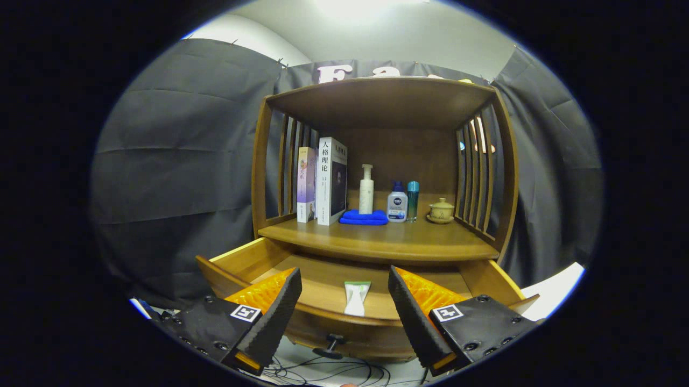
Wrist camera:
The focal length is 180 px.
[request] Measure the saucer seen at [441, 221] to point [343, 328], straight line. Measure in cm. Answer in a sentence.
[reply] The distance is about 44.5 centimetres.
[request] How much distance lies between the small bottle seen at [397, 203] and the folded blue cloth seen at [364, 217], point to point? Measure in cm. Answer in a sentence.
[reply] My estimate is 11.0 centimetres.
[request] I need to know if the countertop seen at [377, 239] is closer than 27 centimetres to the camera. Reply YES or NO.
[reply] NO.
[request] Which is nearest the camera out of the green cap seen at [356, 297] and the folded blue cloth seen at [364, 217]? Tell me briefly.
[reply] Looks like the green cap.
